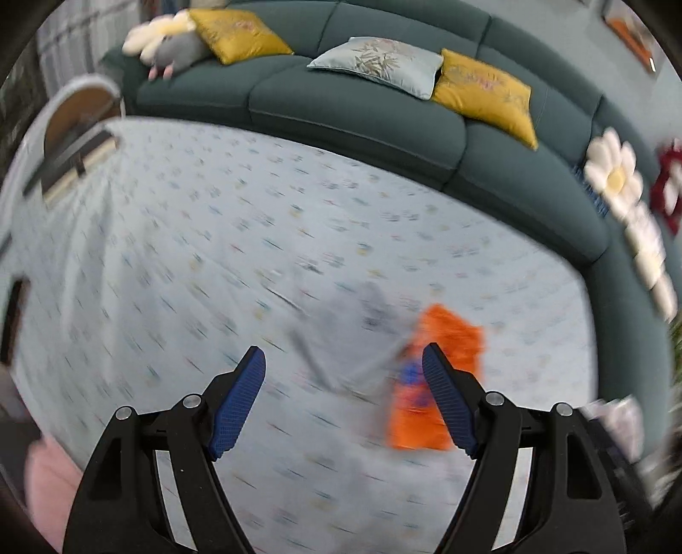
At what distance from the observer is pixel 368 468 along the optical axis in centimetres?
19.0

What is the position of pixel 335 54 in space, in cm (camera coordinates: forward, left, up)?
(65.5, 2.3, 75.5)

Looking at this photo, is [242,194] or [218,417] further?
[242,194]

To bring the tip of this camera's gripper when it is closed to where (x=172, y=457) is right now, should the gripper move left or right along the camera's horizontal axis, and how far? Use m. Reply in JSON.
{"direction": "left", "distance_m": 0.046}

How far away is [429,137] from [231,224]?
0.62 meters

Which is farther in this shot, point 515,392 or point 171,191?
point 171,191

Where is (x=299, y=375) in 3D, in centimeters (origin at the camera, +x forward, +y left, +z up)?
(22.5, 3.9, -8.9)

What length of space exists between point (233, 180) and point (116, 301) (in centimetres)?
22.7

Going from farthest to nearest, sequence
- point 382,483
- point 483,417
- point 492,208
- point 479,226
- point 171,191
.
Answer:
point 492,208 → point 479,226 → point 171,191 → point 382,483 → point 483,417

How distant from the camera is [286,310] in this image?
0.25 m

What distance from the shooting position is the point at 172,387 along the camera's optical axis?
19.5 cm

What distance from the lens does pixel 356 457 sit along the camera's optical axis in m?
0.19

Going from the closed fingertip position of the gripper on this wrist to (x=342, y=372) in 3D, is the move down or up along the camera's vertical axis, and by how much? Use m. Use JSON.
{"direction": "down", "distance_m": 0.053}

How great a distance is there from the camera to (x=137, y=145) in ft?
1.16

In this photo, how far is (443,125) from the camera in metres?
0.65

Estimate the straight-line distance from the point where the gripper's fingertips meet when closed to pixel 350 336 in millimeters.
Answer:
121

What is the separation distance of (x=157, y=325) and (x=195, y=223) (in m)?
0.14

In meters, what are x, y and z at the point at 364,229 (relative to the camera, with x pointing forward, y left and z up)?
(0.323, -0.027, 0.059)

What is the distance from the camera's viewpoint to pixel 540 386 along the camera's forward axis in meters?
0.25

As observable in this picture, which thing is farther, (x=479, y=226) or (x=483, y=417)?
(x=479, y=226)

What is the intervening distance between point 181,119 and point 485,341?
1162 millimetres

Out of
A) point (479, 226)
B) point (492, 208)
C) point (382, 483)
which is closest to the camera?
point (382, 483)

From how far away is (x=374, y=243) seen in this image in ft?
1.03

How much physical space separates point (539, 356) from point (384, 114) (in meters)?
0.70

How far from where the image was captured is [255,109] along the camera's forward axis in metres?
0.69

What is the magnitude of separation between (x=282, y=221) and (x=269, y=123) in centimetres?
61.0

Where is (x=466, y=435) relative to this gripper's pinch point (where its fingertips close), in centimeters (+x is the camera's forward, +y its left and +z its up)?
(-6.3, -4.1, -1.7)
